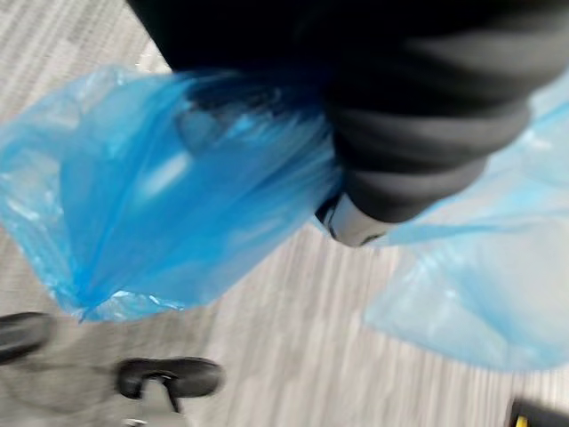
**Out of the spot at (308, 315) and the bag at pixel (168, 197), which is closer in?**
the bag at pixel (168, 197)

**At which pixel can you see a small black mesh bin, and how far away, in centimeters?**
not in frame

